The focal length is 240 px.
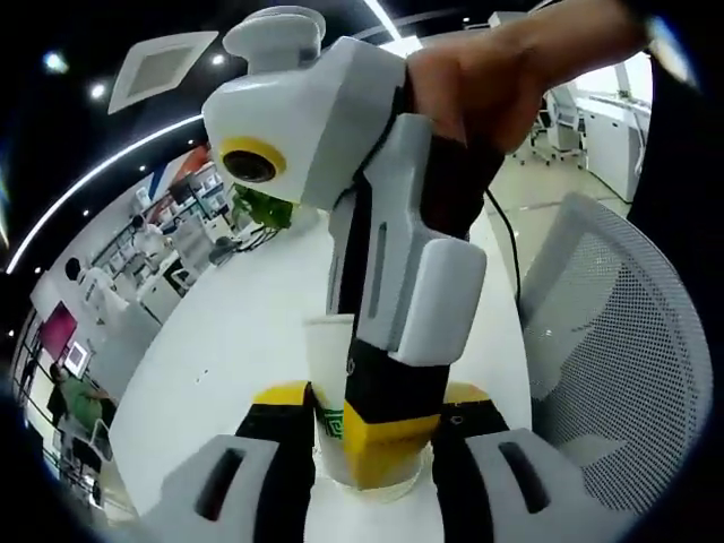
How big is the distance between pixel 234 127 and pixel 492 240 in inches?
17.52

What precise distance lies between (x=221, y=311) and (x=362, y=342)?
69.0 centimetres

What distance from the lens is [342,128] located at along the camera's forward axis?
6.8 cm

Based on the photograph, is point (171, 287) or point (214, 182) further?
point (214, 182)

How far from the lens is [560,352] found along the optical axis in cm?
21.3

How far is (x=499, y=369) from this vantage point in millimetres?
235

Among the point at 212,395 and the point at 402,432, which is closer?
the point at 402,432

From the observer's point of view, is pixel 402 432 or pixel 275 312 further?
pixel 275 312

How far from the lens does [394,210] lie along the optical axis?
0.222ft

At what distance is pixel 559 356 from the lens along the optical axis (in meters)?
0.212

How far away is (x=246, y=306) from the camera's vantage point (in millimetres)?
567

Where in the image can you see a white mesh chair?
(617, 339)

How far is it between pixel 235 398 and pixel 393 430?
0.407m

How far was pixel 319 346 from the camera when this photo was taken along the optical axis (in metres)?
0.099

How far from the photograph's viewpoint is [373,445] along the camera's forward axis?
2.60 inches

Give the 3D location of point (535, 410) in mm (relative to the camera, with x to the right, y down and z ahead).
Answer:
(195, 160, 191)

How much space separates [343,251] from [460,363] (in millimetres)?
233

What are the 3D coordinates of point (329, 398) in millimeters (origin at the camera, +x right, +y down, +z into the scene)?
(-17, 56, 94)

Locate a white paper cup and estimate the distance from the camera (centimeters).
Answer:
(327, 368), 9.6 centimeters
